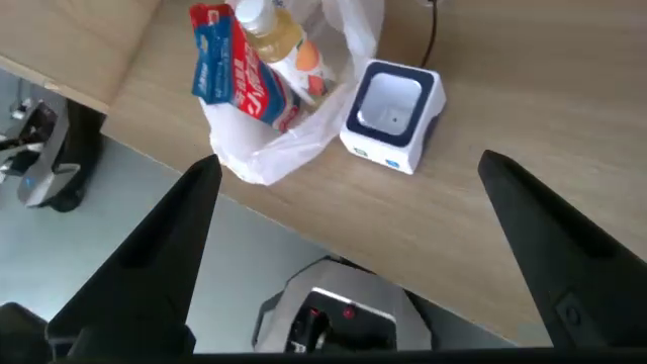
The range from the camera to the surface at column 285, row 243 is 125.3 cm.
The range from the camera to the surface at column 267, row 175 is 46.9 cm.
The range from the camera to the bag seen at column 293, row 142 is 41.7 cm.
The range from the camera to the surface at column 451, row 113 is 42.2 cm.
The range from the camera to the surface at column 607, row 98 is 36.0 cm.
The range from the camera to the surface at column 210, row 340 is 129.0 cm.
